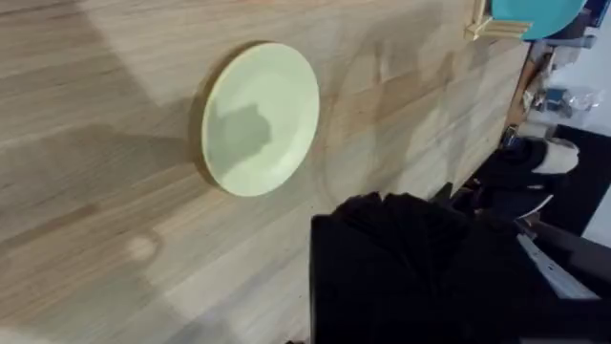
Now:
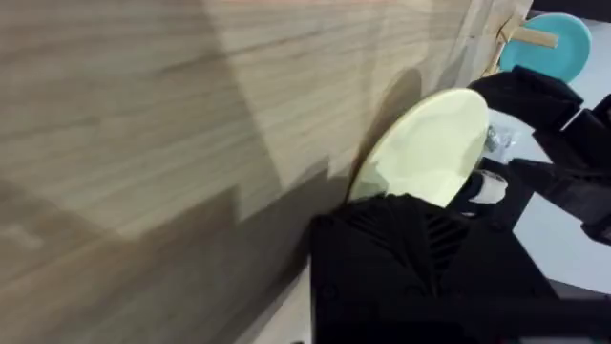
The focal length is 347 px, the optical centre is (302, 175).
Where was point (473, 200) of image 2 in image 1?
[536, 170]
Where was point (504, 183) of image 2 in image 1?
[575, 150]
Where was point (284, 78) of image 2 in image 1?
[55, 33]
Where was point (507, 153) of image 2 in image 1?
[588, 117]
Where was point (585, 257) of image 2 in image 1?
out of view
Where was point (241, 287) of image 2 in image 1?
[85, 183]
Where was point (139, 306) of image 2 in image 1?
out of view
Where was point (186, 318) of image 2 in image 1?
[28, 192]
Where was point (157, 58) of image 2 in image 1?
out of view
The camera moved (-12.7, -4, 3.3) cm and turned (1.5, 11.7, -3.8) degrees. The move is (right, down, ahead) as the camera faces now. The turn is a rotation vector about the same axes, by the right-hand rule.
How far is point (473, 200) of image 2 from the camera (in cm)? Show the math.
Same point in image 1: (536, 170)
Lens distortion: small
Corrected for the turn = (536, 170) rotated by (-1.5, -11.7, 3.8) degrees = (444, 191)
Disparity in x = 444 - 473 = -29 px
Pixels from centre = 444 - 302 = 142 px
Depth = (focal length · move right - pixels from centre · move ahead) / disparity = (347 · (-12.7) - 142 · 3.3) / (-29) = (-4406.9 - 468.6) / (-29) = -4875.5 / (-29) = 168.1 cm
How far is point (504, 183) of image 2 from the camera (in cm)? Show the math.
Same point in image 1: (575, 150)
Lens distortion: small
Corrected for the turn = (575, 150) rotated by (-1.5, -11.7, 3.8) degrees = (475, 175)
Disparity in x = 475 - 504 = -29 px
Pixels from centre = 475 - 302 = 173 px
Depth = (focal length · move right - pixels from centre · move ahead) / disparity = (347 · (-12.7) - 173 · 3.3) / (-29) = (-4406.9 - 570.9) / (-29) = -4977.8 / (-29) = 171.6 cm
